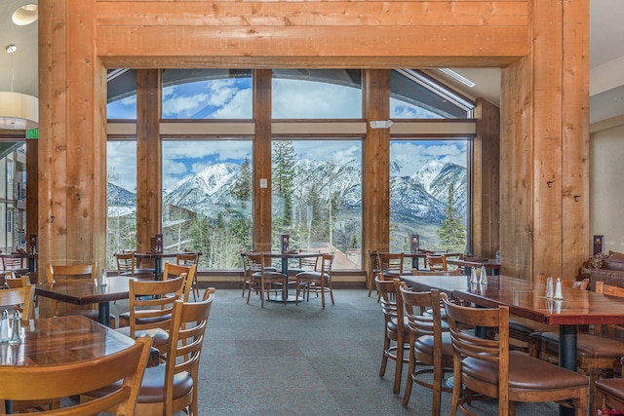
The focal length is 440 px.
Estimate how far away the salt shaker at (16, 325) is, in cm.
188.1
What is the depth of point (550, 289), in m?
2.79
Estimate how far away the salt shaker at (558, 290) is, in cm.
268.9
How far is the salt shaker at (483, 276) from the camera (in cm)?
336.2
